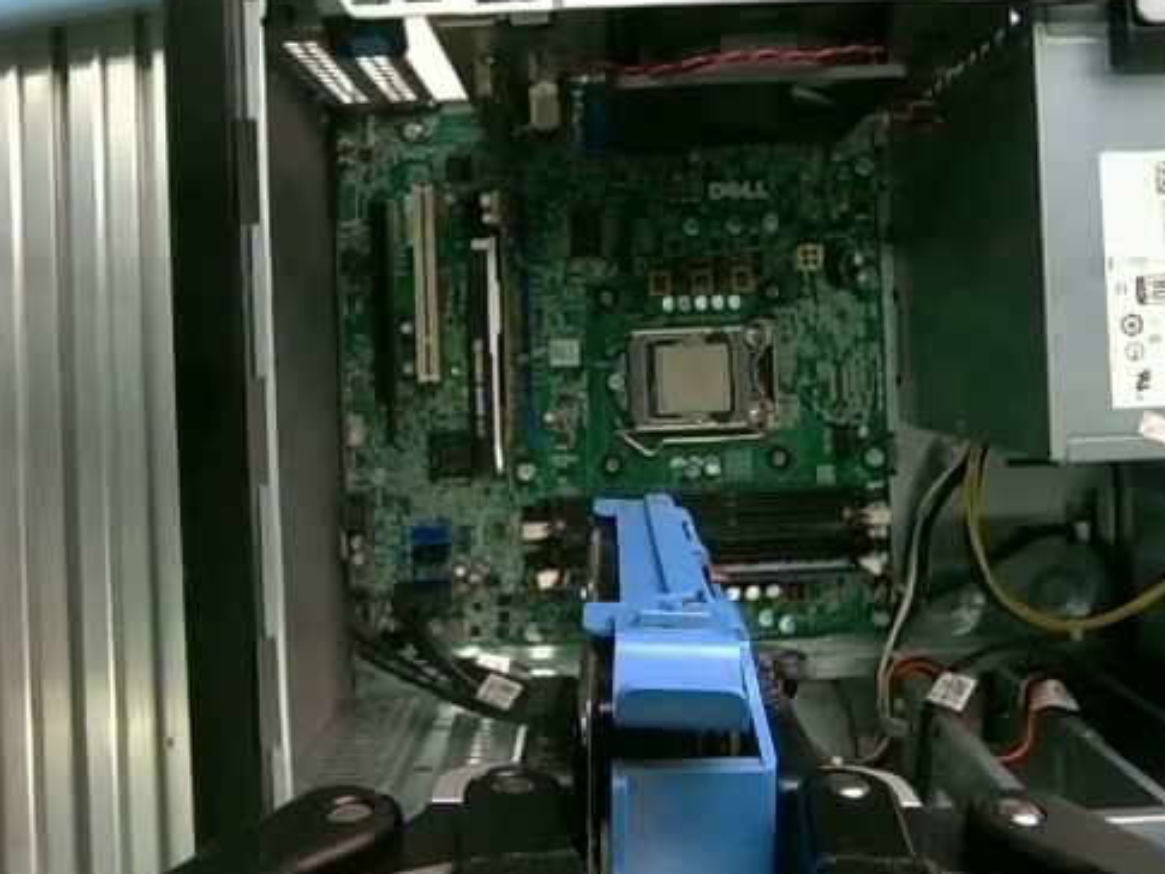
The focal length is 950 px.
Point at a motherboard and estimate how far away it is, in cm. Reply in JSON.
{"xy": [587, 315], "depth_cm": 42.8}
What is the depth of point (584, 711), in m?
0.13
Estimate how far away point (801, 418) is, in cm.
42.8
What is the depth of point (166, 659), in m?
0.45
